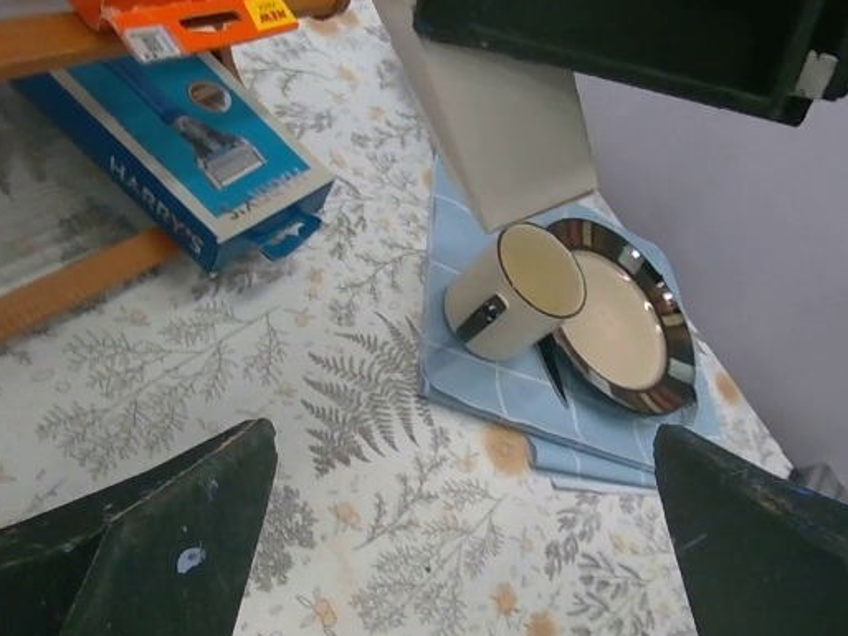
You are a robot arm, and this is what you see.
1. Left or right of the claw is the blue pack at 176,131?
Confirmed: left.
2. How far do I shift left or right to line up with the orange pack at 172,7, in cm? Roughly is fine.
For the orange pack at 172,7: 13 cm to the left.
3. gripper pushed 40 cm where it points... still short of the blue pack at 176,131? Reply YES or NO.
NO.
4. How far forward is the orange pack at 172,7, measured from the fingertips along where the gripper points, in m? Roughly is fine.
About 0.22 m along the axis.
